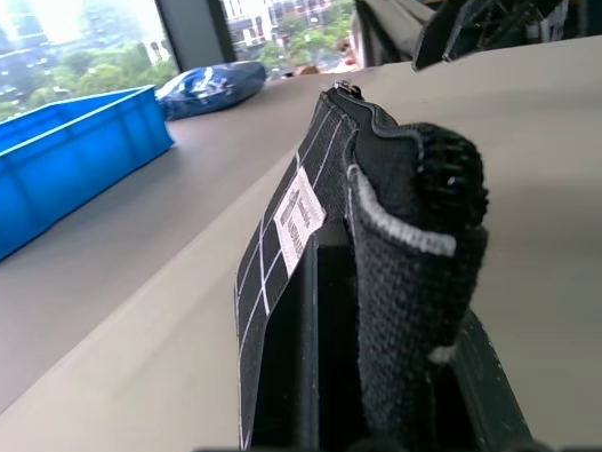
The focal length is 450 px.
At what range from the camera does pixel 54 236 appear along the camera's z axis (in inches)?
17.15

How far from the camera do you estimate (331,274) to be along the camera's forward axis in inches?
2.73

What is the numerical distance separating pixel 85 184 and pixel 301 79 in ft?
1.49

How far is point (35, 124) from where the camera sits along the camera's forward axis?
64.6cm

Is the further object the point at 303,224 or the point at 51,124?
the point at 51,124

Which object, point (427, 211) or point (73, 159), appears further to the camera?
point (73, 159)

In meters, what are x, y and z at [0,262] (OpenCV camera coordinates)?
(-0.267, 0.032, 0.412)

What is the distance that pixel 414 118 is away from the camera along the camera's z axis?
0.44m

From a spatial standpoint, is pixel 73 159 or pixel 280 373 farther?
pixel 73 159

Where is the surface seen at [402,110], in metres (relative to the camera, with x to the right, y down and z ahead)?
(0.109, -0.125, 0.482)

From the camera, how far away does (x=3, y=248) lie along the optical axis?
41.1 centimetres

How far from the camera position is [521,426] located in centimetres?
6.2

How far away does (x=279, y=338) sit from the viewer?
0.07m

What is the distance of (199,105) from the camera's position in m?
0.72

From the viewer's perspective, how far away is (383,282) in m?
0.06

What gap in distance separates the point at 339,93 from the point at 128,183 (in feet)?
1.45

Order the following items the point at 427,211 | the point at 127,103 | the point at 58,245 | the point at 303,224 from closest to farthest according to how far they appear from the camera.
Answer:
the point at 427,211, the point at 303,224, the point at 58,245, the point at 127,103

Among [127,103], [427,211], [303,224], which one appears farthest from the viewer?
[127,103]

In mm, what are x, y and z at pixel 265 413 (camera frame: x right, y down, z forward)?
(-5, 26, 64)

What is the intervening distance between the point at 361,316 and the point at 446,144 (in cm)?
2.5

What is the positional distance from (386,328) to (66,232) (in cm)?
44.4

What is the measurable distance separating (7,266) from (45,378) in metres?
0.22
